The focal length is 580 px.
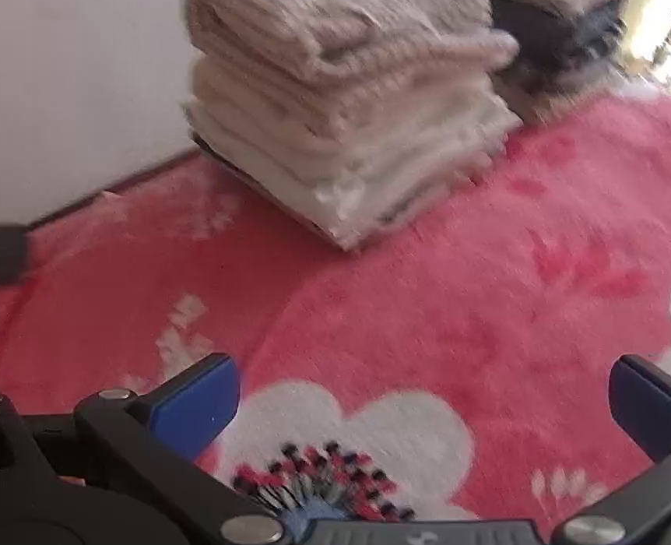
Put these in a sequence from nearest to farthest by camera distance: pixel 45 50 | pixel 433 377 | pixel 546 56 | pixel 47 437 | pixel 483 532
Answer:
pixel 483 532
pixel 47 437
pixel 433 377
pixel 546 56
pixel 45 50

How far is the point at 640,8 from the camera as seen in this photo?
190.6cm

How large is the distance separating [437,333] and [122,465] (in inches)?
17.26

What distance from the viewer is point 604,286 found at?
0.530 meters

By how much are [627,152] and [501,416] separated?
468 millimetres

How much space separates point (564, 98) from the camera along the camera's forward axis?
2.473 ft

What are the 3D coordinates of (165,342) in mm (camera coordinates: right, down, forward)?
(-152, 63, 500)

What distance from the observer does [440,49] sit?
0.526 metres

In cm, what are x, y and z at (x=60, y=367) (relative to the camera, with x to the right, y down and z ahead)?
(-24.7, 8.6, 47.5)

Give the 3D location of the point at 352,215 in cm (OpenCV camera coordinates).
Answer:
(1.5, -5.2, 53.3)

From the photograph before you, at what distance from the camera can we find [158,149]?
4.634 feet

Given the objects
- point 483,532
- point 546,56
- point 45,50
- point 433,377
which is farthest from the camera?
point 45,50

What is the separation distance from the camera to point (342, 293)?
53.6cm

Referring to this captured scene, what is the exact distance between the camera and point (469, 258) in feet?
1.863

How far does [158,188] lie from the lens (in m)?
0.674

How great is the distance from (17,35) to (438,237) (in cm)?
100.6

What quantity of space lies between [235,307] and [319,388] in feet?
0.386

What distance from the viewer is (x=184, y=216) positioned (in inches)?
24.67

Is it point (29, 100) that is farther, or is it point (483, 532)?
point (29, 100)

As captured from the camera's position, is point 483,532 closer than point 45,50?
Yes

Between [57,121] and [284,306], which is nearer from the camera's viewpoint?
[284,306]

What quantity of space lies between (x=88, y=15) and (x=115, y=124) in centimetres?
27.8

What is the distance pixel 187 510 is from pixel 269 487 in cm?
35.4
